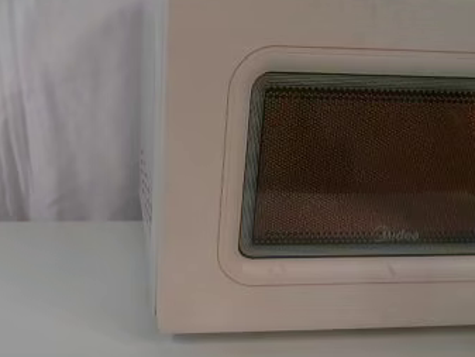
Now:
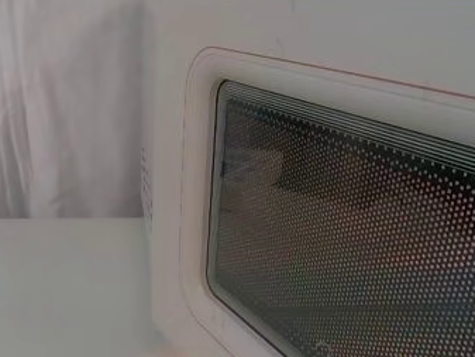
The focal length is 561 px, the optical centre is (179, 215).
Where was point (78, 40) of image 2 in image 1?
[77, 44]
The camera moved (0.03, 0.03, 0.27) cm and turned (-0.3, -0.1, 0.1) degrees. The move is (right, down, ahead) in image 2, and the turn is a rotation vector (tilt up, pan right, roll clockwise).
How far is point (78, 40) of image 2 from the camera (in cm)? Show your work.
In image 1: (77, 44)
Lens distortion: small
Without the rotation = (77, 44) rotated by (0.3, 0.1, -0.1) degrees = (78, 41)
Disparity in y = 41 - 40 = 1 px, too small to triangulate
Estimated depth ≈ 61.9 cm
